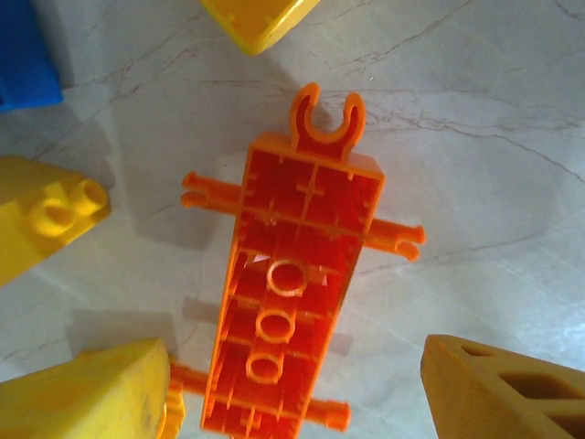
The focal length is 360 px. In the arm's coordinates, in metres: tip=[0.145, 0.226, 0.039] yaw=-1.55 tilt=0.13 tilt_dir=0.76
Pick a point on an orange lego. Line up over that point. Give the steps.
Orange lego: pixel (303, 203)
Where the gripper would land: (296, 334)
Error right in the image ≈ 0.003 m
Error up in the image ≈ 0.039 m
Image right, in the arm's axes = (cos(yaw), sin(yaw)) = (cos(-1.55), sin(-1.55)) = (0.021, -1.000)
Image up, in the arm's axes = (-sin(yaw), cos(yaw)) = (1.000, 0.021)
Move = error right × image right + error up × image up = 0.003 × (0.021, -1.000) + 0.039 × (1.000, 0.021) = (0.039, -0.002) m
New position = tip + move = (0.145, 0.226) + (0.039, -0.002) = (0.184, 0.224) m
Distance to move = √(0.039² + (-0.002)²) = 0.039 m
Already lined up (within 0.02 m)? 0.039 ≥ 0.02, so no
